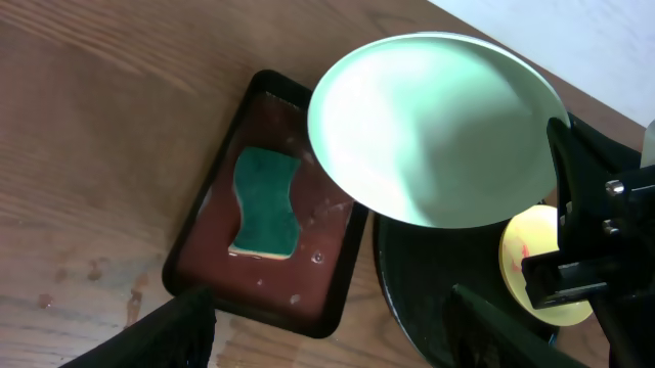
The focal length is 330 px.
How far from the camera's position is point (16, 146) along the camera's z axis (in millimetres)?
310

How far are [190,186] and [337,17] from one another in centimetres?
33.7

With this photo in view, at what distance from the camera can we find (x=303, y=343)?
1.237 feet

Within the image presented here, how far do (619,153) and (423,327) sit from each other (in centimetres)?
34.0

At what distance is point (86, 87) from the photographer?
1.136 ft

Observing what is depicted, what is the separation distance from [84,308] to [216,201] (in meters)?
0.153

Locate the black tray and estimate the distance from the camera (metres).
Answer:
(430, 276), 0.462 metres

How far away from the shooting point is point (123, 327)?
31.2cm

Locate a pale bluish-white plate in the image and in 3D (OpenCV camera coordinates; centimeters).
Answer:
(440, 122), at (8.2, -4.6, 24.5)

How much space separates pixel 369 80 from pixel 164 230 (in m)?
0.261

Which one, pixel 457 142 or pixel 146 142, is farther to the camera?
pixel 146 142

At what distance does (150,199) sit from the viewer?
1.138 feet

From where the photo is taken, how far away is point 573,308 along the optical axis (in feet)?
1.703

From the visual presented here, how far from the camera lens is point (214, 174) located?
37.6 cm

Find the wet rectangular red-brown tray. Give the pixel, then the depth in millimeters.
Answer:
[194,240], 352 millimeters

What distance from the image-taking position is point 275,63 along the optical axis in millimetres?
446

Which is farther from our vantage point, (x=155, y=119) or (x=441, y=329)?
(x=441, y=329)

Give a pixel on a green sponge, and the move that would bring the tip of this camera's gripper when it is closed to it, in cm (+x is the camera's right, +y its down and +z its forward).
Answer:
[264, 200], offset (-7.1, -1.6, 27.1)

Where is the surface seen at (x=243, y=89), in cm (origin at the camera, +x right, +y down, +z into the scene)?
(-11.0, -12.0, 41.8)

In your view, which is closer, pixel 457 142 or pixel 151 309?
pixel 457 142

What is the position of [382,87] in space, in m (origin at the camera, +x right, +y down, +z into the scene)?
(0.036, -0.068, 0.231)

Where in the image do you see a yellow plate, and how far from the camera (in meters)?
(527, 245), 0.544 meters
